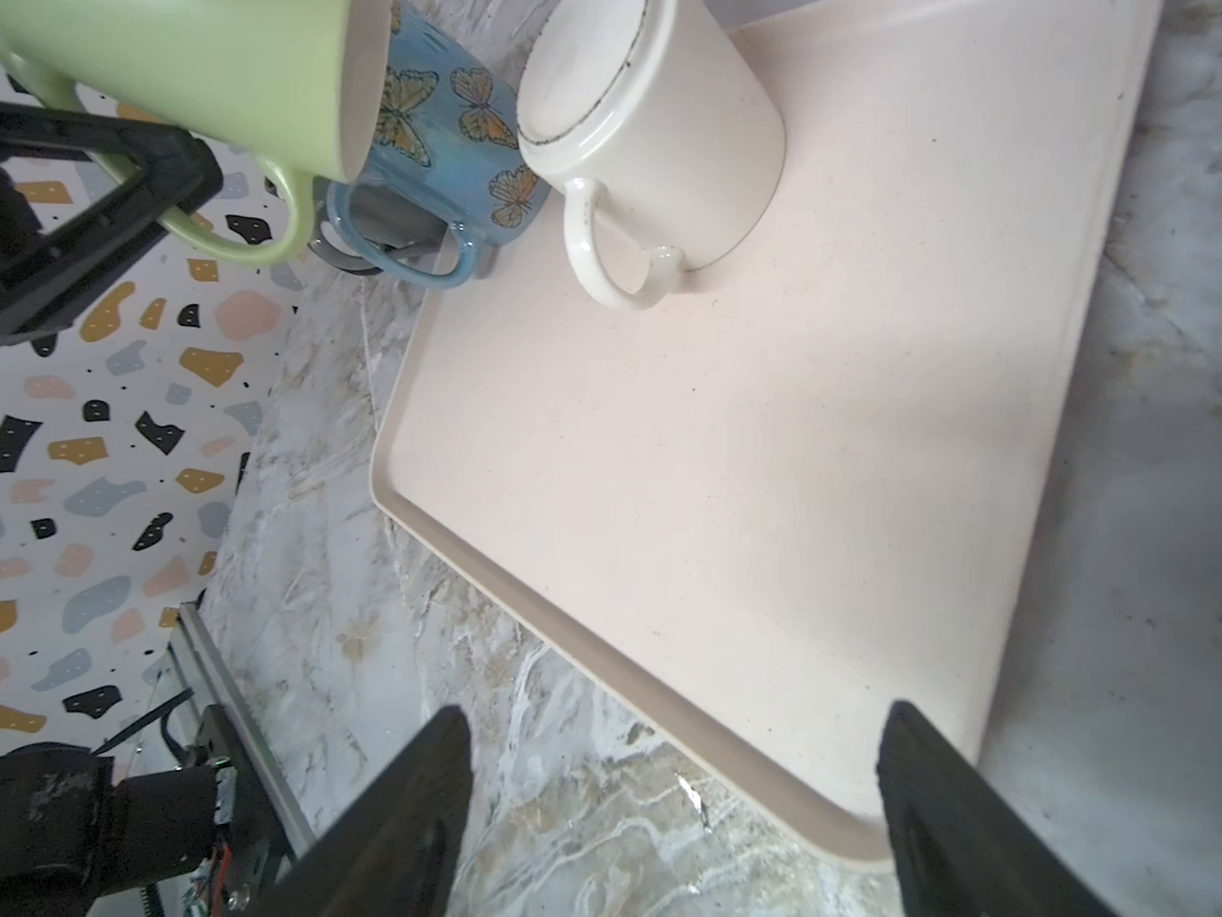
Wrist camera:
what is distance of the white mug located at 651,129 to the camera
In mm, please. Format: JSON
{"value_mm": 191}
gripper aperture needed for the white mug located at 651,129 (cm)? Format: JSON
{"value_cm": 8.2}
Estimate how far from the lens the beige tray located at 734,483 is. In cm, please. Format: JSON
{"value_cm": 21.2}
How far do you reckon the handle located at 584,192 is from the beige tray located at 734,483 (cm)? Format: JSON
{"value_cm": 11.3}
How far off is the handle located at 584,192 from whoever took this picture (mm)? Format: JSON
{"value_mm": 201}
